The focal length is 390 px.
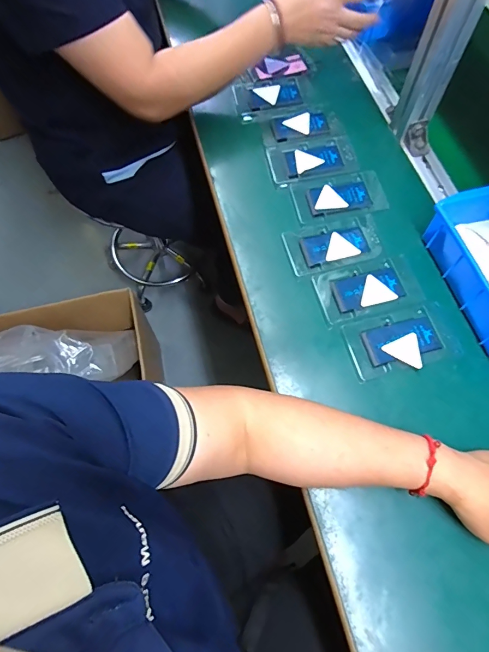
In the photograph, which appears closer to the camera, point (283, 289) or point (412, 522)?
point (412, 522)

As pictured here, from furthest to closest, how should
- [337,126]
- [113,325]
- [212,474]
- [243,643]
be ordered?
[113,325] → [337,126] → [243,643] → [212,474]

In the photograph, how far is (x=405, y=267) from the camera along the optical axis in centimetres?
50.0

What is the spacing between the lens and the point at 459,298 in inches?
18.71

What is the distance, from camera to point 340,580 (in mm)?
375

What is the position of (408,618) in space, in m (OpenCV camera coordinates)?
(0.154, 0.275, 0.363)

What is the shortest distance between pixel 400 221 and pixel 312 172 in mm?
143

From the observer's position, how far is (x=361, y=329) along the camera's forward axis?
47.1 cm

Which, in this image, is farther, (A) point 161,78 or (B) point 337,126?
(B) point 337,126

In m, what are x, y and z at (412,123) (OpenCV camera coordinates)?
(0.245, -0.295, 0.563)

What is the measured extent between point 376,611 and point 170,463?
24.9 cm

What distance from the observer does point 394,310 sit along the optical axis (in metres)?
0.479

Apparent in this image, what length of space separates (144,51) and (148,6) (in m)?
0.204

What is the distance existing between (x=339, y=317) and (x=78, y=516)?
1.191 ft

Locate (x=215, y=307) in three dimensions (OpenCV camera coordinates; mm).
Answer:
(-96, -61, 1287)

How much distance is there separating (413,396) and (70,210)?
1.564 meters

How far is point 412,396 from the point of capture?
438mm

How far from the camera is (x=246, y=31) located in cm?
53.4

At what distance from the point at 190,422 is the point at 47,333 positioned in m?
0.472

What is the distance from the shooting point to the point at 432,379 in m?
0.441

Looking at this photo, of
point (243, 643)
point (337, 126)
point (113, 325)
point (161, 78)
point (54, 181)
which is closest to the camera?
point (243, 643)

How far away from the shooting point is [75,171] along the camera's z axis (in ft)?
2.475

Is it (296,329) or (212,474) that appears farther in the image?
(296,329)
